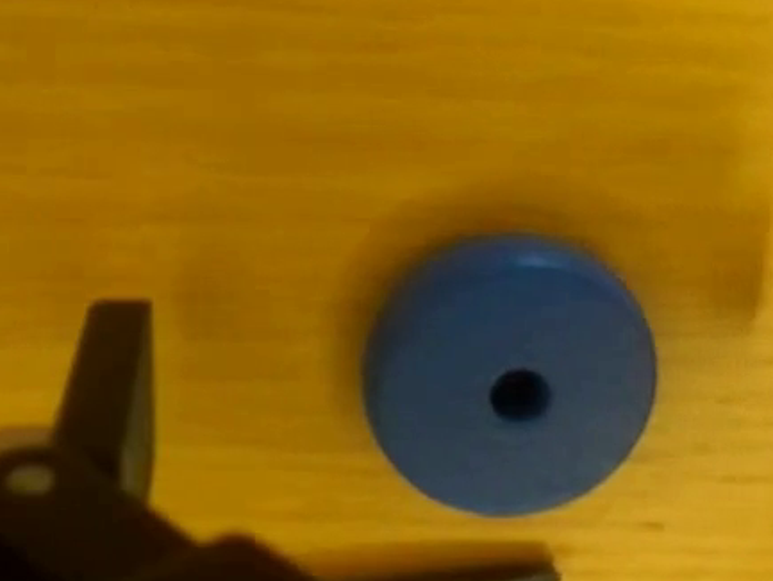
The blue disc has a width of 3.7 cm.
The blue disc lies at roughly 16.7 cm from the camera.
